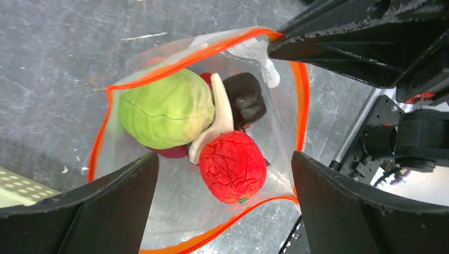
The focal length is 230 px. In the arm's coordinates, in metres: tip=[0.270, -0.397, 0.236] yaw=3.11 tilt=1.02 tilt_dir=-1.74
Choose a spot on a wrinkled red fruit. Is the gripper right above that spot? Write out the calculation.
Wrinkled red fruit: pixel (233, 165)
Going straight down, the gripper lands at: (210, 155)
Error right in the picture ≈ 0.018 m
Error up in the picture ≈ -0.008 m
Picture right, in the arm's axes = (cos(yaw), sin(yaw)) = (cos(3.11), sin(3.11)) = (-1.000, 0.032)
Picture up, in the arm's axes = (-sin(yaw), cos(yaw)) = (-0.032, -1.000)
Move = error right * picture right + error up * picture up = 0.018 * (-1.000, 0.032) + (-0.008) * (-0.032, -1.000) = (-0.018, 0.009) m
New position = tip + move = (0.270, -0.397) + (-0.018, 0.009) = (0.252, -0.388) m
Distance to move = sqrt((-0.018)^2 + 0.009^2) = 0.02012 m
Lined up (within 0.02 m)? 0.02012 >= 0.02, so no
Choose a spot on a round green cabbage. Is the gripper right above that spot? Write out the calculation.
Round green cabbage: pixel (165, 108)
Going straight down, the gripper lands at: (210, 155)
Error right in the picture ≈ -0.041 m
Error up in the picture ≈ 0.043 m
Picture right, in the arm's axes = (cos(yaw), sin(yaw)) = (cos(3.11), sin(3.11)) = (-1.000, 0.032)
Picture up, in the arm's axes = (-sin(yaw), cos(yaw)) = (-0.032, -1.000)
Move = error right * picture right + error up * picture up = -0.041 * (-1.000, 0.032) + 0.043 * (-0.032, -1.000) = (0.040, -0.044) m
New position = tip + move = (0.270, -0.397) + (0.040, -0.044) = (0.310, -0.441) m
Distance to move = sqrt(0.040^2 + (-0.044)^2) = 0.059 m
Lined up (within 0.02 m)? 0.059 >= 0.02, so no
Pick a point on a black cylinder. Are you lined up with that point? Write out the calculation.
Black cylinder: pixel (379, 141)
Going straight down, the gripper lands at: (210, 155)
Error right in the picture ≈ 0.315 m
Error up in the picture ≈ 0.022 m
Picture right, in the arm's axes = (cos(yaw), sin(yaw)) = (cos(3.11), sin(3.11)) = (-1.000, 0.032)
Picture up, in the arm's axes = (-sin(yaw), cos(yaw)) = (-0.032, -1.000)
Move = error right * picture right + error up * picture up = 0.315 * (-1.000, 0.032) + 0.022 * (-0.032, -1.000) = (-0.316, -0.012) m
New position = tip + move = (0.270, -0.397) + (-0.316, -0.012) = (-0.046, -0.409) m
Distance to move = sqrt((-0.316)^2 + (-0.012)^2) = 0.316 m
Lined up (within 0.02 m)? 0.316 >= 0.02, so no
